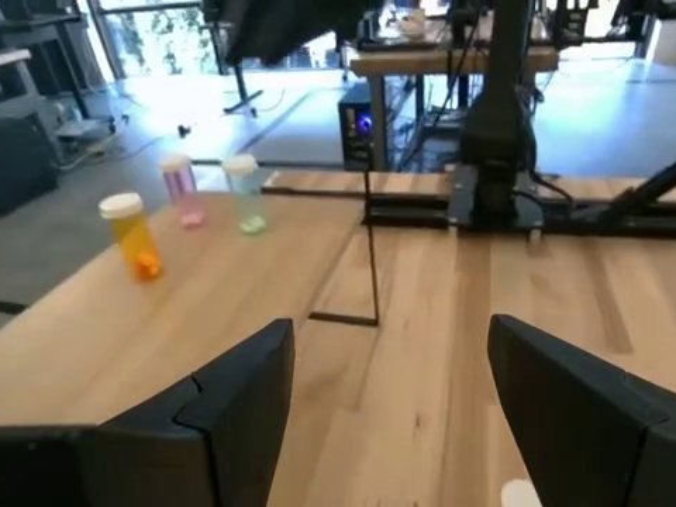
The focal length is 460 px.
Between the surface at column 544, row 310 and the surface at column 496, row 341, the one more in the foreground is the surface at column 496, row 341.
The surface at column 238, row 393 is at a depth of 6.9cm.
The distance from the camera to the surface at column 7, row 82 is 327.3cm.
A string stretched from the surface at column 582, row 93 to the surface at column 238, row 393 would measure 446.7cm.
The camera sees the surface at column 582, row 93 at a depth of 378.0cm.
